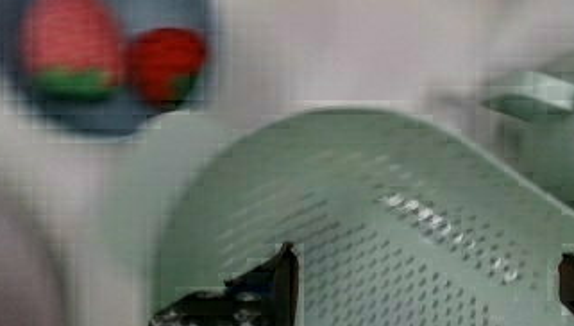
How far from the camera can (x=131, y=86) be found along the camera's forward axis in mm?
314

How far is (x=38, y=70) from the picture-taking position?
0.998 feet

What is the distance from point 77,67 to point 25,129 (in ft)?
0.18

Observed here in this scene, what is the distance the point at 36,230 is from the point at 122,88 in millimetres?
94

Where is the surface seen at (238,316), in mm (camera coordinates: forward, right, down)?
(111, -10, 30)

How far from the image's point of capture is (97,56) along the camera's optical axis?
0.30m

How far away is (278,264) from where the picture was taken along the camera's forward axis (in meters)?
0.14

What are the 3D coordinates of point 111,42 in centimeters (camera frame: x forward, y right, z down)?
(30.9, -9.5, -6.6)

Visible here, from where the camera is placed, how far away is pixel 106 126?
313mm

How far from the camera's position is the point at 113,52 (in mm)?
309

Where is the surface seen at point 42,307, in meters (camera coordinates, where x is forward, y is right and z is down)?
(0.312, -0.134, 0.079)

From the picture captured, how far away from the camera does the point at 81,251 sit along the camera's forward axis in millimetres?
321

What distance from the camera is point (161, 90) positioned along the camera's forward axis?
303 mm

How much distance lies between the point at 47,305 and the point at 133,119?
0.11 meters

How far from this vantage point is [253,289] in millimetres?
125
